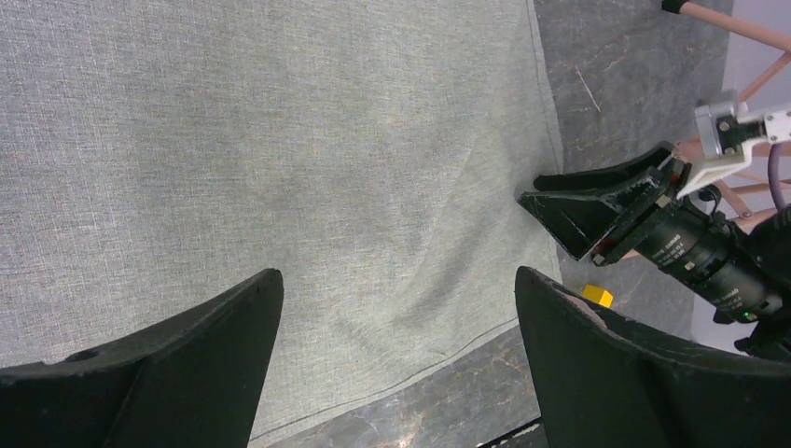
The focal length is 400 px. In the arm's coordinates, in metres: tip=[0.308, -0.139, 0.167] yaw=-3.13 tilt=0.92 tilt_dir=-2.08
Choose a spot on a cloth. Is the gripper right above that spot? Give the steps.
Cloth: at (306, 137)
Where the gripper would land: (274, 231)
Error right in the picture ≈ 0.025 m
Error up in the picture ≈ 0.065 m
Picture right, in the arm's axes = (cos(yaw), sin(yaw)) = (cos(-3.13), sin(-3.13)) = (-1.000, -0.012)
Picture up, in the arm's axes = (-sin(yaw), cos(yaw)) = (0.012, -1.000)
Move = error right × picture right + error up × picture up = 0.025 × (-1.000, -0.012) + 0.065 × (0.012, -1.000) = (-0.024, -0.065) m
Goal = tip + move = (0.308, -0.139) + (-0.024, -0.065) = (0.284, -0.204) m
Distance to move = √((-0.024)² + (-0.065)²) = 0.069 m
Lined up (within 0.02 m)? 0.069 ≥ 0.02, so no
